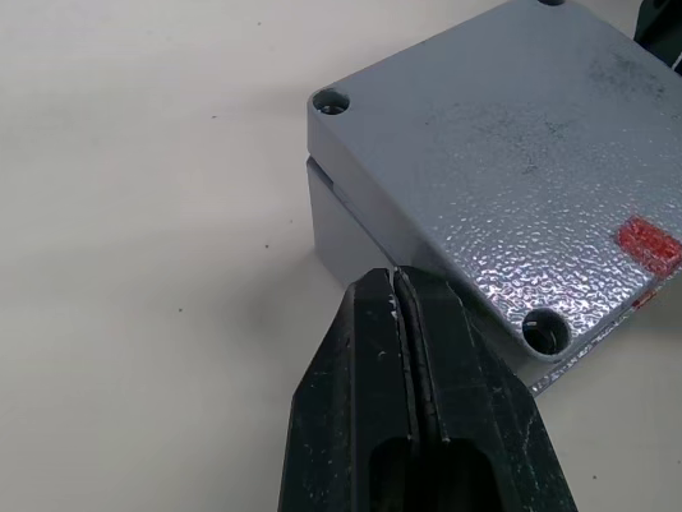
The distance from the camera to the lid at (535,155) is 10.1 cm.
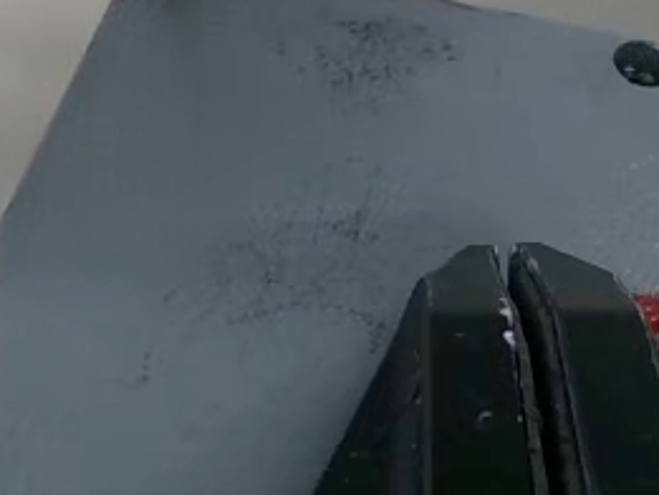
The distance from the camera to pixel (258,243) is 10.3 cm.
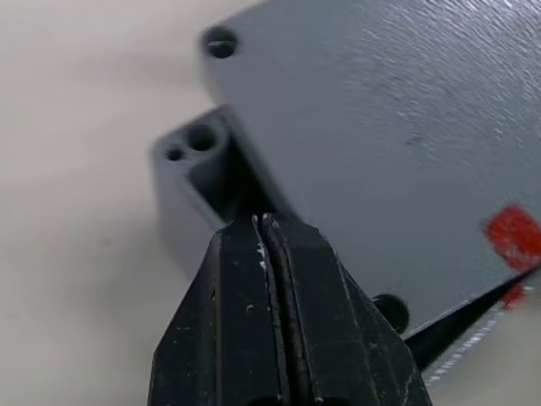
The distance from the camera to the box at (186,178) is 10.6 cm.
